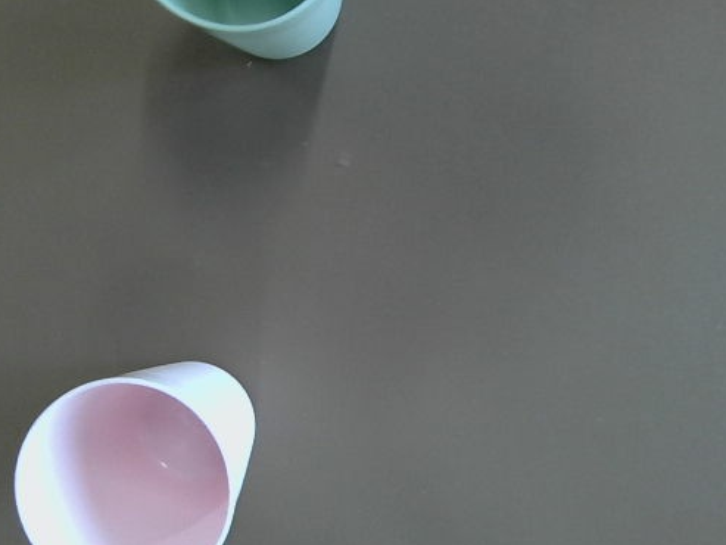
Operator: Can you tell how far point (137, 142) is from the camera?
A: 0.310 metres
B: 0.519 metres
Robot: A: 0.310 metres
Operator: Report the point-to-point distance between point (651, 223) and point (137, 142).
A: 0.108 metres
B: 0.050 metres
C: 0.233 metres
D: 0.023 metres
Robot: C: 0.233 metres
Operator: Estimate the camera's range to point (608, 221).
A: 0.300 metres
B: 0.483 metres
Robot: A: 0.300 metres
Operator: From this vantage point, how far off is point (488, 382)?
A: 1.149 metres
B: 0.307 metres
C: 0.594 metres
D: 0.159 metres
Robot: B: 0.307 metres
